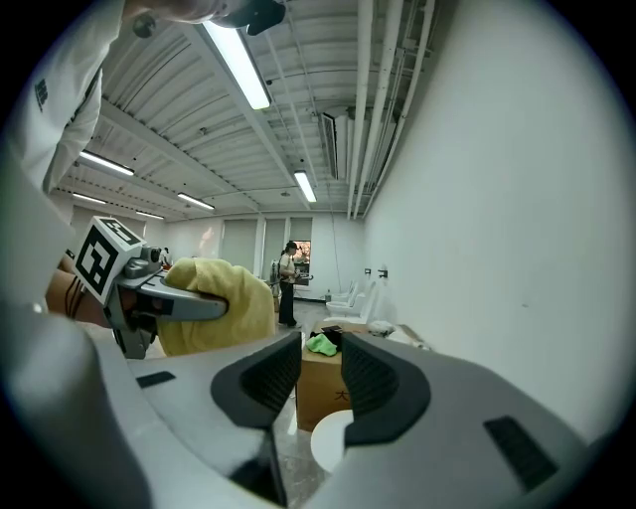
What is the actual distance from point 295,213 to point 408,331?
4034mm

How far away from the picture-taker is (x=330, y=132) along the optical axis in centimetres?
143.6

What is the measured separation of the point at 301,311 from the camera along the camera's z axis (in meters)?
3.33

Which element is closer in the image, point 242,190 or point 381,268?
point 381,268

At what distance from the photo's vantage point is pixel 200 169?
2134mm

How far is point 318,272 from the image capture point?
415.7cm

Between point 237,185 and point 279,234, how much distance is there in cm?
176.8

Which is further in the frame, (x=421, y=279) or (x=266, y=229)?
(x=266, y=229)

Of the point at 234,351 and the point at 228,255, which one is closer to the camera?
the point at 234,351

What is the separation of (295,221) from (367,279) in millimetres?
2605

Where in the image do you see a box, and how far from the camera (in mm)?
(316, 391), 680 mm

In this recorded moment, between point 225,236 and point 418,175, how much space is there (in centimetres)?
496.7

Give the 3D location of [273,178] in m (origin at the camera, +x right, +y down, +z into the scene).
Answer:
(-0.941, -1.626, 2.769)

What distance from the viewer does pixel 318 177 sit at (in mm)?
2742

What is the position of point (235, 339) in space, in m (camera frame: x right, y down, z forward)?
(-0.114, 0.108, 0.171)

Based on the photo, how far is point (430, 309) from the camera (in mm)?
844

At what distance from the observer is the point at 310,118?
142.8 cm

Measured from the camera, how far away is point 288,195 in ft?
9.55
